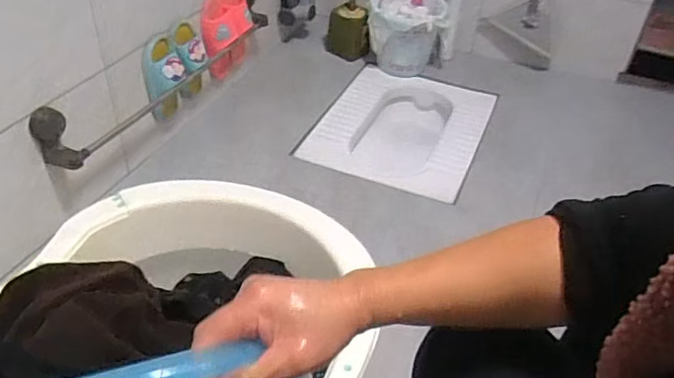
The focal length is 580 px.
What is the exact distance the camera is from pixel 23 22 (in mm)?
1000

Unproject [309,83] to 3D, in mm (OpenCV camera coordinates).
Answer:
(-86, -331, 1803)

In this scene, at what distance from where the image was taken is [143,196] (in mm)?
962

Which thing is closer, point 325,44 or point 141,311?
point 141,311

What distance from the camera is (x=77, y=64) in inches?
43.90

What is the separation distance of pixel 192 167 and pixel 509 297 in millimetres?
1095

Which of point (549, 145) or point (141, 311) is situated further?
point (549, 145)

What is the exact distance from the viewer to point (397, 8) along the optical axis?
170.5 cm

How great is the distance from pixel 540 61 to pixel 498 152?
1.685ft

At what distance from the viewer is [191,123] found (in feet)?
4.719

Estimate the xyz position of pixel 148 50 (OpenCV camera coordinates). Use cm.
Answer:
(-40.5, -29.8, 125.5)

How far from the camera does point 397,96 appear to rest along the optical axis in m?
1.762

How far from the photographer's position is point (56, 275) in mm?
834

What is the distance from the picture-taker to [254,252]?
103.5 centimetres

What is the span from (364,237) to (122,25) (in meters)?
0.676

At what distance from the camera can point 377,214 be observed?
1328 mm

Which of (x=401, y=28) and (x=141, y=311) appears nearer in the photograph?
(x=141, y=311)

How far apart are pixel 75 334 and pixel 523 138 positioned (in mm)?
1223

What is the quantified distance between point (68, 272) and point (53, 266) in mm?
23

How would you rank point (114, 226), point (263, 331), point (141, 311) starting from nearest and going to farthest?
point (263, 331) < point (141, 311) < point (114, 226)

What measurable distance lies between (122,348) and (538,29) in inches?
59.20

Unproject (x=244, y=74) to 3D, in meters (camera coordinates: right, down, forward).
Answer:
(-0.263, -0.326, 1.646)

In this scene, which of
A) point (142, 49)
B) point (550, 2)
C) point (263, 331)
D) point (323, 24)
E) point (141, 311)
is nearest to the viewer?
point (263, 331)
